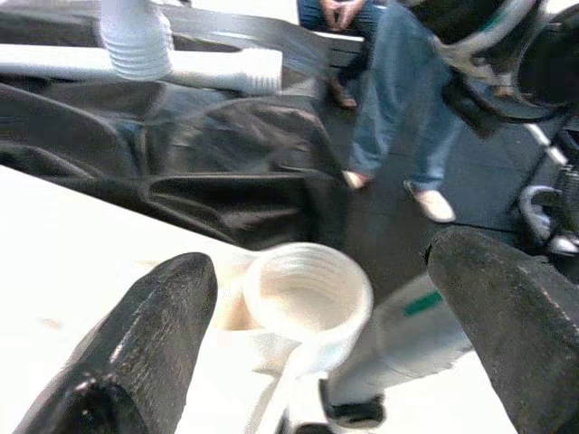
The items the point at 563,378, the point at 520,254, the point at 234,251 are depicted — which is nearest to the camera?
the point at 563,378

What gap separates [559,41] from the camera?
0.20 m

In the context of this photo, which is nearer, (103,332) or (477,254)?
(103,332)

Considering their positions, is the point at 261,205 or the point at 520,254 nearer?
the point at 520,254

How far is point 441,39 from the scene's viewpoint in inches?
9.86

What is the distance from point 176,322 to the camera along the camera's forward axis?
0.07 metres

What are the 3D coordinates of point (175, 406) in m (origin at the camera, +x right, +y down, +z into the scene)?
(-0.023, 0.035, 0.068)

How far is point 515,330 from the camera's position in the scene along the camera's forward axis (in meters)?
0.07

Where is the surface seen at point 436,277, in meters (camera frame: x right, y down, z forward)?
(0.040, 0.017, 0.102)

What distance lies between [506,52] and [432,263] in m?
0.19

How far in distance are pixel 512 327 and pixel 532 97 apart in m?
0.20

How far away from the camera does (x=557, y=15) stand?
202 millimetres

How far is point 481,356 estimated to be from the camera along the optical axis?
81mm

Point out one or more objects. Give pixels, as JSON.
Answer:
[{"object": "socket", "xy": [307, 294]}]

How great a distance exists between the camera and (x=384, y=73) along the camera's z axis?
94.2cm

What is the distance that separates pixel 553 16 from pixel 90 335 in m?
0.27

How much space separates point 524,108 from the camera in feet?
0.75

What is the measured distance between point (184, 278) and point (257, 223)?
138 millimetres
